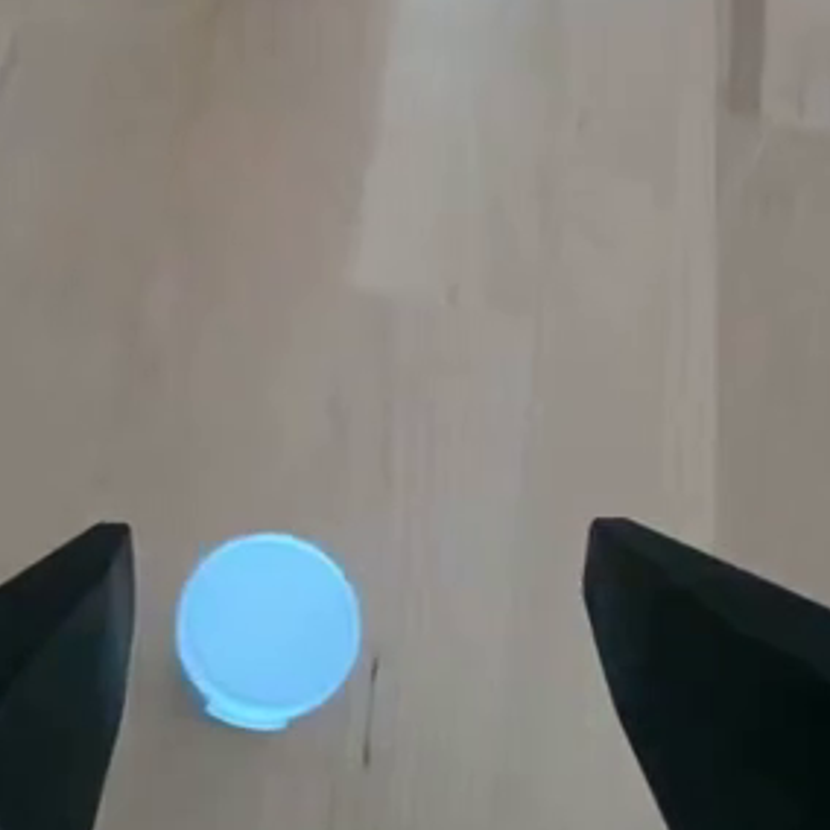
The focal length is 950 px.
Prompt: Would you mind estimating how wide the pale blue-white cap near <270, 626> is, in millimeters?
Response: 26

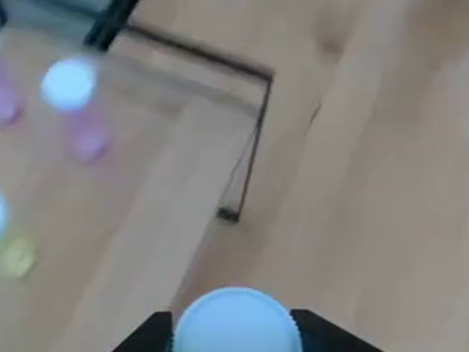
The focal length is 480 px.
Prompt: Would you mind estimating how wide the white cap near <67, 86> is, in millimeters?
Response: 29

